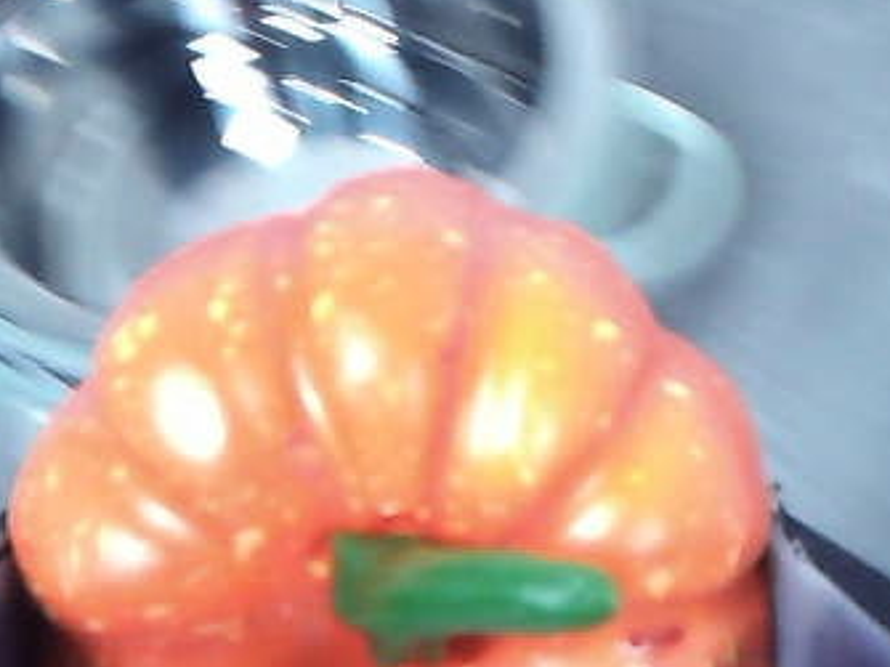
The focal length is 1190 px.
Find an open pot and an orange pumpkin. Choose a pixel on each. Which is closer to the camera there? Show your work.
Open pot: at (296, 11), depth ≈ 48.6 cm
Orange pumpkin: at (394, 572), depth ≈ 10.9 cm
Compare the depths: 10.9 < 48.6
Closer to the camera: orange pumpkin
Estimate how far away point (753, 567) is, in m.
0.125
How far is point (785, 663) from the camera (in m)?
0.127
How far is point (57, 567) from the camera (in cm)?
11.7
